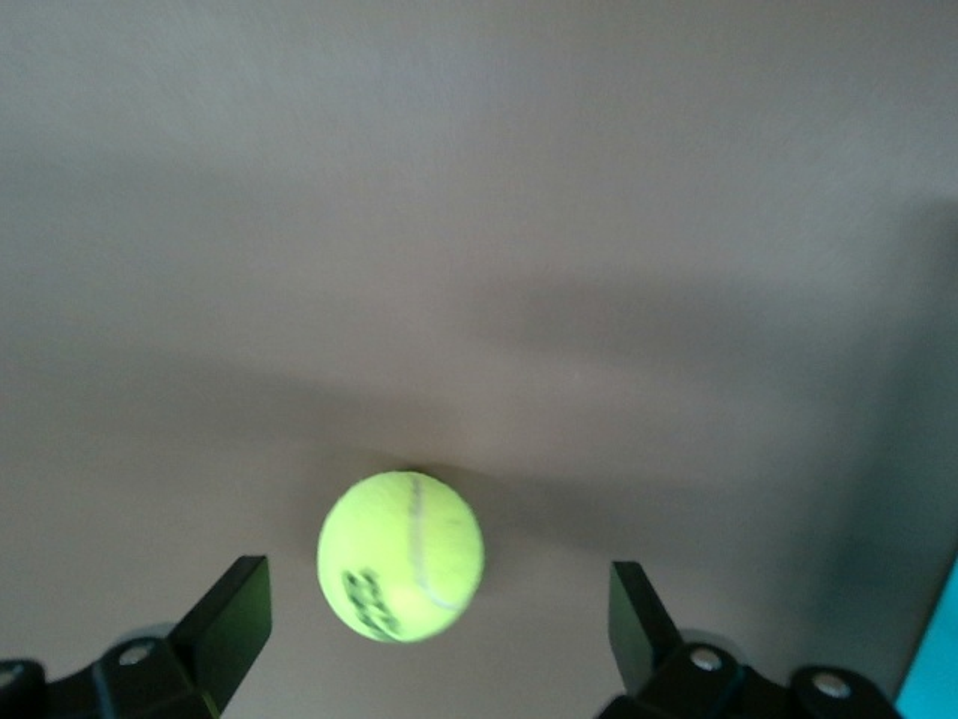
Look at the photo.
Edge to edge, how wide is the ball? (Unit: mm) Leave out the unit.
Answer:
66
